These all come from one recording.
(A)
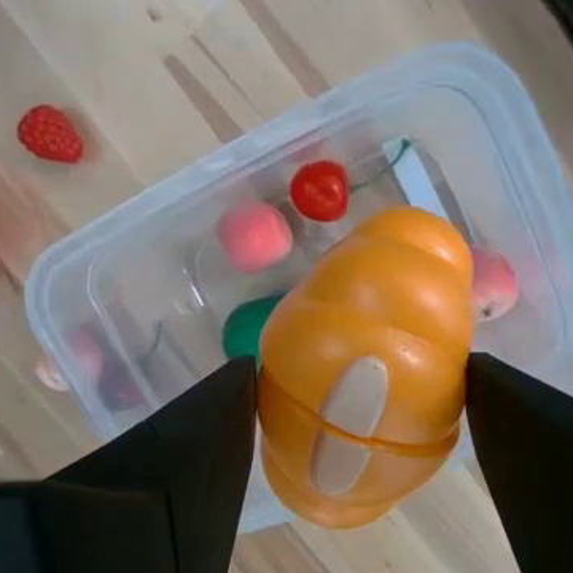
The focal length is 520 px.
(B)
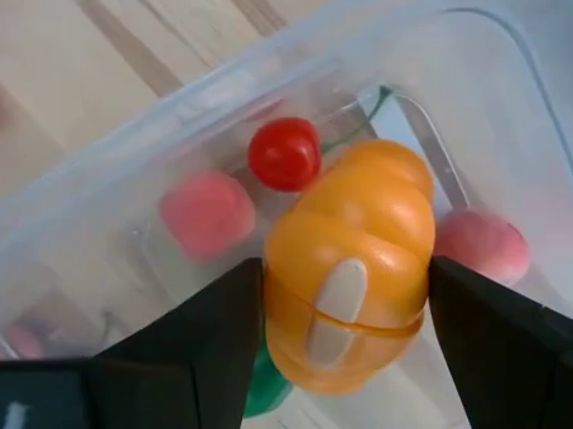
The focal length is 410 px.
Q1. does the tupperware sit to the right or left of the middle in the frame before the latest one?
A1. right

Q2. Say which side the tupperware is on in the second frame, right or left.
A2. right

